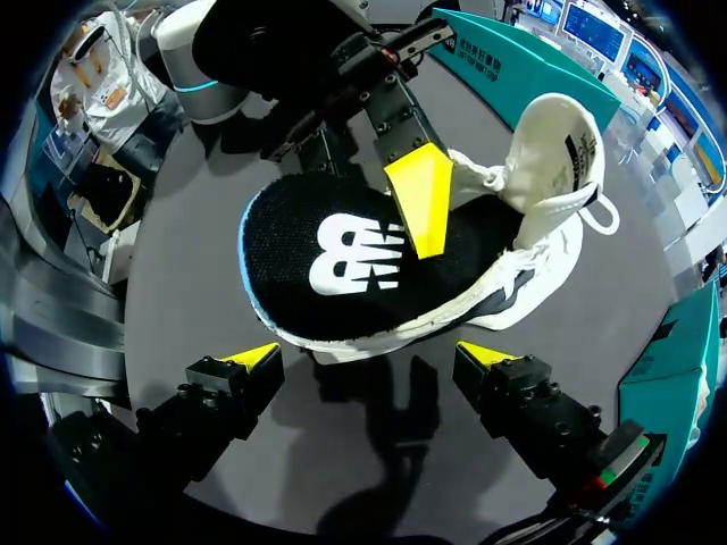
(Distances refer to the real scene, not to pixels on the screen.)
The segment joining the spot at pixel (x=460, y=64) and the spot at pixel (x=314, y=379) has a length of 56.6 centimeters.
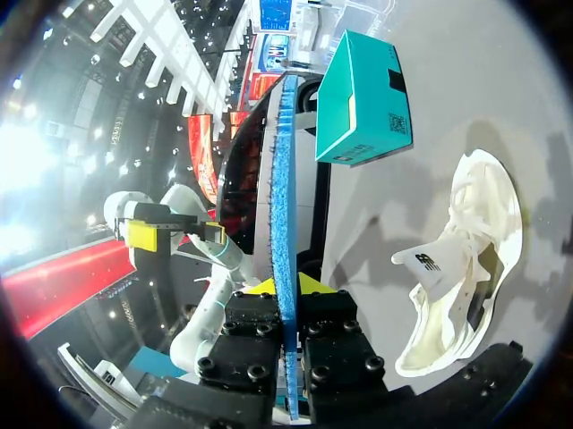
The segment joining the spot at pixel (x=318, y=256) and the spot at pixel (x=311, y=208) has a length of 71.2 centimeters.
